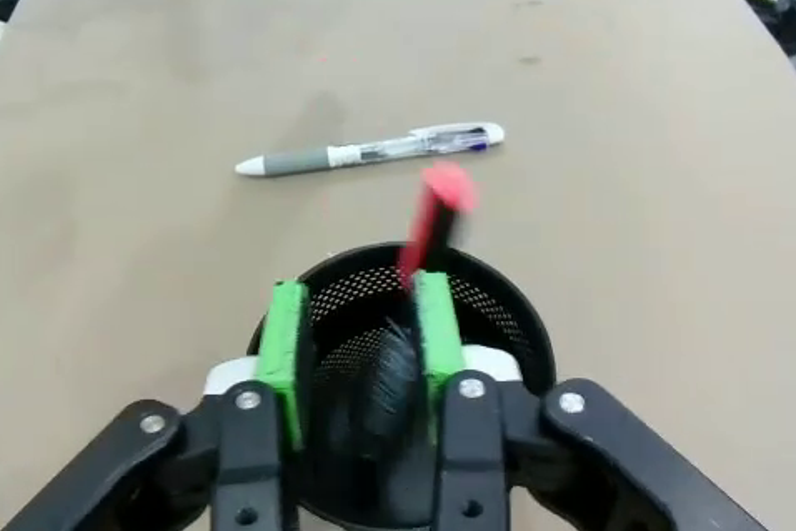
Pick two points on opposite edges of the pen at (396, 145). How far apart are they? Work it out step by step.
Actual size ~ 14.2 cm
Opposite edges: (236, 166), (502, 132)
Size in pixels = sqrt((502 - 236)**2 + (166 - 132)**2) = 268 px
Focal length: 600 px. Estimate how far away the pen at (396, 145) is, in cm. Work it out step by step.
Depth = focal length * actual size / size in pixels = 600 * 14.2 / 268 = 31.8 cm
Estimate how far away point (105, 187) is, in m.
0.33
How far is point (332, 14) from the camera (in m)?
0.40
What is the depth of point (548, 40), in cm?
36.0
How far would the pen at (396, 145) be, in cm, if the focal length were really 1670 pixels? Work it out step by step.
Depth = focal length * actual size / size in pixels = 1670 * 14.2 / 268 = 88.5 cm
